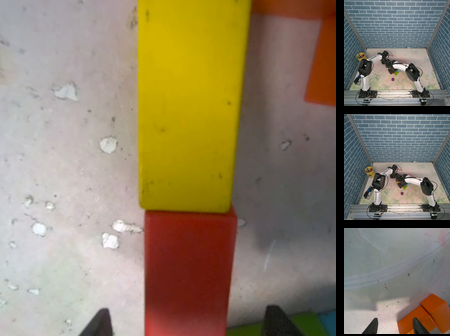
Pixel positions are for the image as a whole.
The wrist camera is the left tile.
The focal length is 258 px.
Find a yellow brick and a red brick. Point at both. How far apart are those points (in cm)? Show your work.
Yellow brick: at (190, 91), depth ≈ 7.1 cm
Red brick: at (187, 290), depth ≈ 8.7 cm
Offset across the image ≈ 5.8 cm
Depth offset = 8.7 - 7.1 = 1.6 cm
Straight-line distance = sqrt(offset across the image^2 + depth offset^2) = sqrt(5.8^2 + 1.6^2) = 6.0 cm
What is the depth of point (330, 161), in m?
0.105
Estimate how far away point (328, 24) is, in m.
0.083
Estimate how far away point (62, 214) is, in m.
0.110
